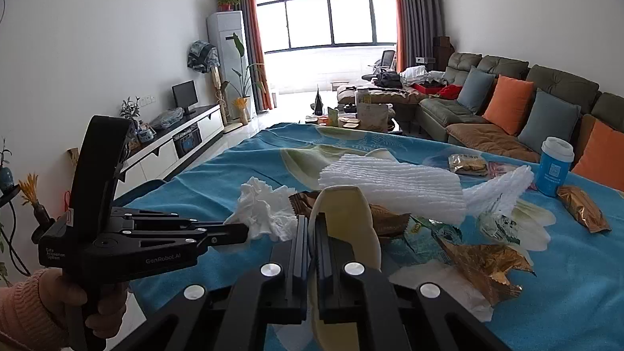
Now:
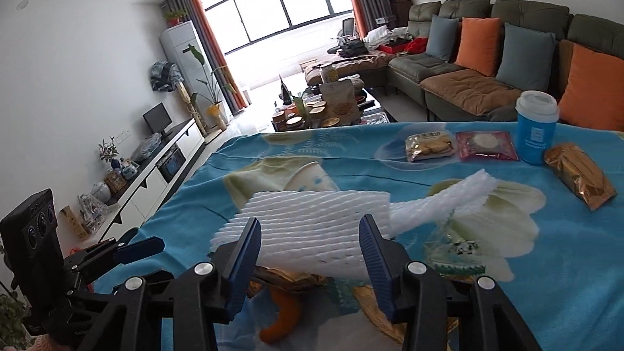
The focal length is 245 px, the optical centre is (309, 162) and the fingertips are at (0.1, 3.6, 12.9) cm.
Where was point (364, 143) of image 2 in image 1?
[412, 152]
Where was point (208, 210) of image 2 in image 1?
[260, 174]
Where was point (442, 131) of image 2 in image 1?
[479, 156]
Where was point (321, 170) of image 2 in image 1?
[390, 155]
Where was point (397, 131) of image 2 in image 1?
[441, 149]
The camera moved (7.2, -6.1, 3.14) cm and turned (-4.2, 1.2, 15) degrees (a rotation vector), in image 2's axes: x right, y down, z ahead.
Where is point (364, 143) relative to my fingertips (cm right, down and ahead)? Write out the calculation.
In image 1: (412, 152)
Lens distortion: too large to triangulate
Depth: about 36.0 cm
Right of the camera: about 8.3 cm
Down from the camera: about -2.9 cm
From the fingertips = (right, down, depth) - fingertips = (8.3, -2.9, 36.0) - (0.1, 3.6, 12.9) = (8.2, -6.5, 23.1) cm
Between the fingers? no
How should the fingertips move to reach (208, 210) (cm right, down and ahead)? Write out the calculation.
In image 1: (260, 174)
Lens distortion: too large to triangulate
Depth: about 34.0 cm
Right of the camera: about -15.0 cm
Down from the camera: about 7.2 cm
From the fingertips = (right, down, depth) - fingertips = (-15.0, 7.2, 34.0) - (0.1, 3.6, 12.9) = (-15.1, 3.6, 21.1) cm
Between the fingers? no
